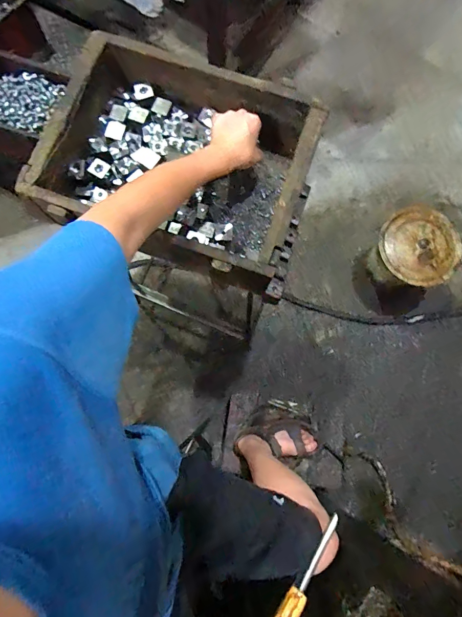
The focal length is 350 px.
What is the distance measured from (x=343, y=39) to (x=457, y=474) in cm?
189.4

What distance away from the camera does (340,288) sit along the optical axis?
4.504ft

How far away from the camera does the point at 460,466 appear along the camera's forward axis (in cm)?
122.6

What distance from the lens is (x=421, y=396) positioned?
1306 millimetres

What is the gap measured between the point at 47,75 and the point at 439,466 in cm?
181.8

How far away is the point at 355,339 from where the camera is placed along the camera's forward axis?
4.420ft

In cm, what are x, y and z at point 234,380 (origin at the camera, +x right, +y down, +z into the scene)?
(0.8, 24.7, 122.5)

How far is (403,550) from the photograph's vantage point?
1218 mm

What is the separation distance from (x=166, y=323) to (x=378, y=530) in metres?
1.023

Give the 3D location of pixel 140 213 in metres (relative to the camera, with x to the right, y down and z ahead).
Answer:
(-0.103, -0.107, 0.391)

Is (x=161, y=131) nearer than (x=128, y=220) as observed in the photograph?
No

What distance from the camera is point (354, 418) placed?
1.282 m

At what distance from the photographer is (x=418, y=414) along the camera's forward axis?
1294 millimetres

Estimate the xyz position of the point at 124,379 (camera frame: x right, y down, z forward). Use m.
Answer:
(-0.386, 0.256, 1.262)

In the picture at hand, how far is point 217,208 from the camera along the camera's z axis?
62.5 centimetres

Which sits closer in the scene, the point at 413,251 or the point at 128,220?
the point at 128,220

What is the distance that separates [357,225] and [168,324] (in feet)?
2.763

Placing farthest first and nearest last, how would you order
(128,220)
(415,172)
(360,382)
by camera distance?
1. (415,172)
2. (360,382)
3. (128,220)

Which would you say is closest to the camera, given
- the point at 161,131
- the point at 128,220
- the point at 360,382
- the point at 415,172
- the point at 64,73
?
the point at 128,220

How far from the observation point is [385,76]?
6.110ft

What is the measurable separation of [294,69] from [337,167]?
0.580 m

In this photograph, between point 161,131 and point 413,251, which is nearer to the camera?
point 161,131

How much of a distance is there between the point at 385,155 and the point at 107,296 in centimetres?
158.4
